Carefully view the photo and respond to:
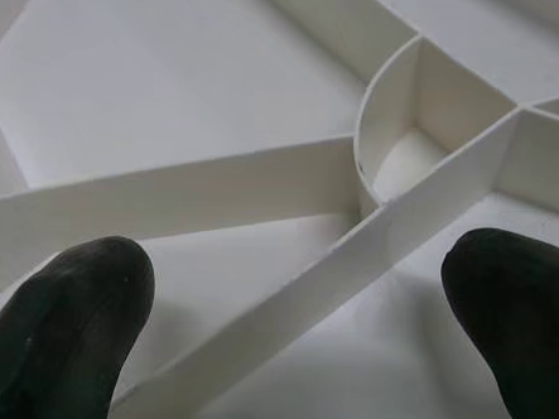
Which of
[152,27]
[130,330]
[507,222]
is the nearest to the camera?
[130,330]

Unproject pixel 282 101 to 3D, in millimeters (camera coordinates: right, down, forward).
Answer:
(1, -31, 150)

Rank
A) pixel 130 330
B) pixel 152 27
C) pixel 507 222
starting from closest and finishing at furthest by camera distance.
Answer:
pixel 130 330, pixel 507 222, pixel 152 27

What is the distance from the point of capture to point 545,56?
0.136m

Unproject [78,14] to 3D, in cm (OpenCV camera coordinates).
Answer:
(-7.8, -7.6, 19.8)

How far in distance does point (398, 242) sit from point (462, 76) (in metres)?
0.040

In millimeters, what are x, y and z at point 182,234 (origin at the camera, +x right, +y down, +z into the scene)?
(-26, 6, 134)

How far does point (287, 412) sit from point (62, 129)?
0.120m

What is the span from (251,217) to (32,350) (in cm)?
7.5

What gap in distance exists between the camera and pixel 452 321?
0.375 feet

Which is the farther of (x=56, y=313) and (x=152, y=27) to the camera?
(x=152, y=27)

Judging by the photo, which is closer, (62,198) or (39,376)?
(39,376)

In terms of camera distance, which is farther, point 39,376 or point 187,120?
point 187,120

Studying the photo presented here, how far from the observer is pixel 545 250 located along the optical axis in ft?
0.268

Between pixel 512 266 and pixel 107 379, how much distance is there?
0.066 meters

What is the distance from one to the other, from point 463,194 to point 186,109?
8.7 cm

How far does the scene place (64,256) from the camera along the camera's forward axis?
8.6 cm

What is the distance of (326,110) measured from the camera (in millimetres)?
144

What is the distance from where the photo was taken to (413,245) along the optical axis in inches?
4.67

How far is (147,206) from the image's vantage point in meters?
0.127

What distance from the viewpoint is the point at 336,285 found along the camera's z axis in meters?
0.114

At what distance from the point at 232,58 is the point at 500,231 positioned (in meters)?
0.103

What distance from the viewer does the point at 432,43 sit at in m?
0.120
